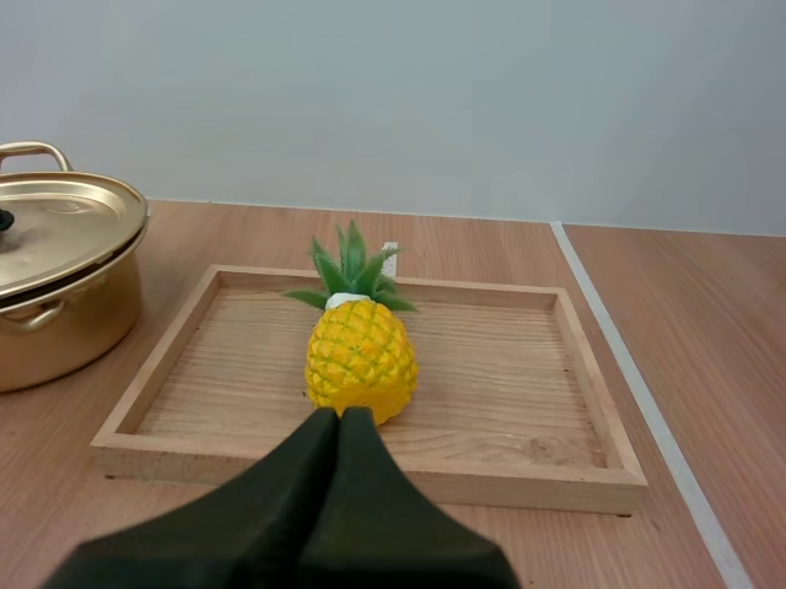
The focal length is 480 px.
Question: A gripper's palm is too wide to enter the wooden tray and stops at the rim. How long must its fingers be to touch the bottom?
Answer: 1.6 cm

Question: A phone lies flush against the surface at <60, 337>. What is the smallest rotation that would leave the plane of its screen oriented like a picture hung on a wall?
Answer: 15°

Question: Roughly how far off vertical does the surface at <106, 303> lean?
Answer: 13°

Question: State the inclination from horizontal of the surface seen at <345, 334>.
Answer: 18°

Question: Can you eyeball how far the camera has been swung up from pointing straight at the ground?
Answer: 54°

